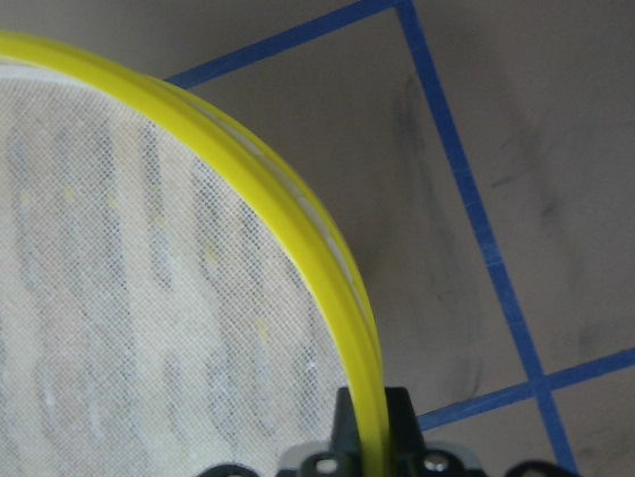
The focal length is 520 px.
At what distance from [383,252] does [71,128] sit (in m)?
0.19

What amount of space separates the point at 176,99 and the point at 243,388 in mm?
87

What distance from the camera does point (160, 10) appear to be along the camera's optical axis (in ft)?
0.99

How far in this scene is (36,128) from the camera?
151 mm

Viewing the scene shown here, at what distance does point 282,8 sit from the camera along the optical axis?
0.29 m

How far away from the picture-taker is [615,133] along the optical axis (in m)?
0.28

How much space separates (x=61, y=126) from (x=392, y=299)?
20.6 cm

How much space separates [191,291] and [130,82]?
0.07 m

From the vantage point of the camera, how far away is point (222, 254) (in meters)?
0.15

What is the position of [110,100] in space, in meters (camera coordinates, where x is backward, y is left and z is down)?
(-0.146, 0.057, -0.038)

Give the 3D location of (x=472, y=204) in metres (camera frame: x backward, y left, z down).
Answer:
(-0.295, -0.088, -0.019)

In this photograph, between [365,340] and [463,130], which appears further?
[463,130]

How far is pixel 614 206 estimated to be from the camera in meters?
0.29

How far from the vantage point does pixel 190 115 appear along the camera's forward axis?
0.12m

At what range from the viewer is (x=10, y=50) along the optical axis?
12.2 cm

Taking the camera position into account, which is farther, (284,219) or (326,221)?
(326,221)

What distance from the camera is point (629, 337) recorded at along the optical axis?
0.962 ft

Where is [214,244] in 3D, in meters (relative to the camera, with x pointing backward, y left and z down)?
(-0.153, 0.030, 0.002)

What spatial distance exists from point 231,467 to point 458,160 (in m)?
0.23

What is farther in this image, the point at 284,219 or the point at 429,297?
the point at 429,297

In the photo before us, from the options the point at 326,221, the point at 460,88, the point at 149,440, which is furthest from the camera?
the point at 460,88

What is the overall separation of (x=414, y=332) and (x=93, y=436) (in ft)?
0.61

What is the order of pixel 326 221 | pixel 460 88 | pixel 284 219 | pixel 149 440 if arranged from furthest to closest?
pixel 460 88, pixel 149 440, pixel 326 221, pixel 284 219
